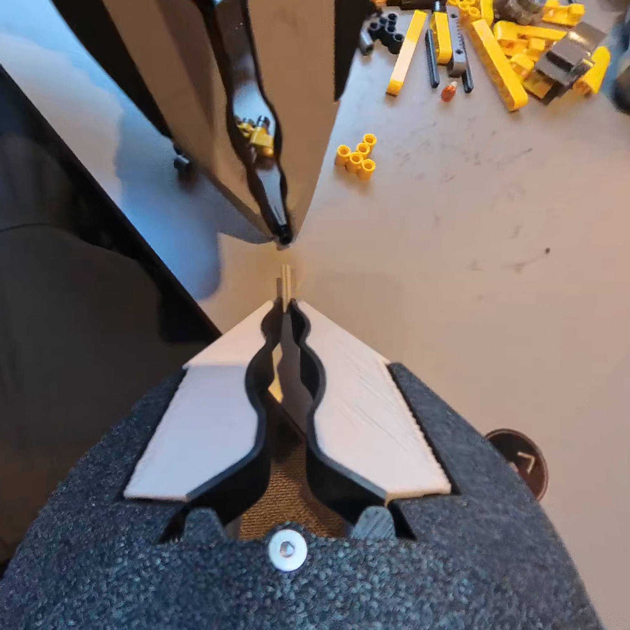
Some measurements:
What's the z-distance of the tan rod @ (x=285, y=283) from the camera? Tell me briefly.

About 16.7cm.

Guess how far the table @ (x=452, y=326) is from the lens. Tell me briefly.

Its depth is about 17.8cm.

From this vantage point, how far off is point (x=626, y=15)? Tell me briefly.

About 28.2cm from the camera.

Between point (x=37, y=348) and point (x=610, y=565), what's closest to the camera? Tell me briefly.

I'd say point (x=610, y=565).

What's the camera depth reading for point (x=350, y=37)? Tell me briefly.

I'd say 10.9cm.

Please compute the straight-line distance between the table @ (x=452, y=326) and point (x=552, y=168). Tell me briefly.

That's roughly 12.8cm.

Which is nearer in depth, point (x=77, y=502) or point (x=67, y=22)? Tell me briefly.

It's point (x=77, y=502).

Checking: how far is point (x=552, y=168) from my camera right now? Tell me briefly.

I'd estimate 22.3cm.

